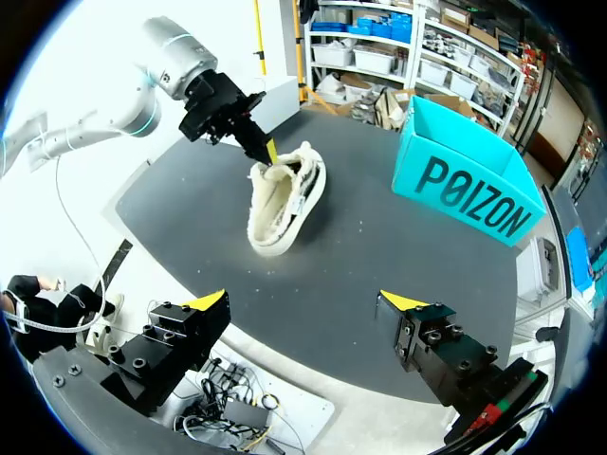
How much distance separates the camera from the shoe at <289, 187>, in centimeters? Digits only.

36.0

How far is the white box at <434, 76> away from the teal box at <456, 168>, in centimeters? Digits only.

189.8

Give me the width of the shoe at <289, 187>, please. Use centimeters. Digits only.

11.7

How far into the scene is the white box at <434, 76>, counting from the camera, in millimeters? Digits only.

1217

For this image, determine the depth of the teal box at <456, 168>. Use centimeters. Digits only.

28.7

